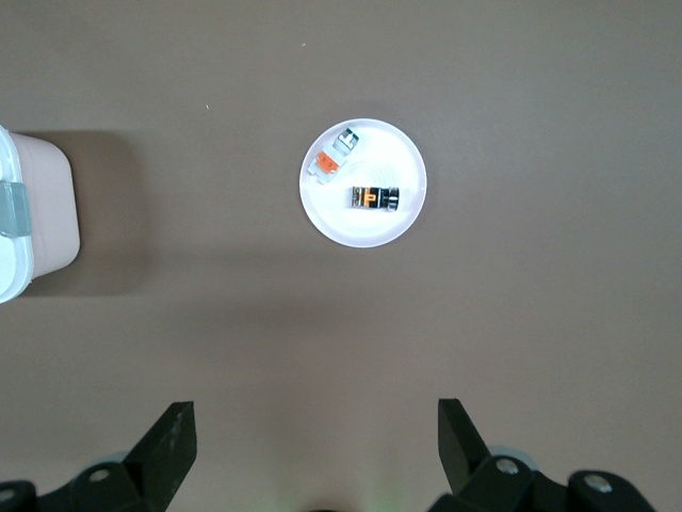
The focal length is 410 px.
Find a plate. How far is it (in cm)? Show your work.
Pixel: (385, 160)
Edge pixels: (363, 118), (363, 246)
Apparent size = 246 - 118 = 128 px
Physical size ≈ 18.4 cm
Depth = focal length · physical size / apparent size = 410 · 18.4 / 128 = 58.9 cm
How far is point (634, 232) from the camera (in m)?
0.60
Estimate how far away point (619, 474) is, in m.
0.67
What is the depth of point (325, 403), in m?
0.67
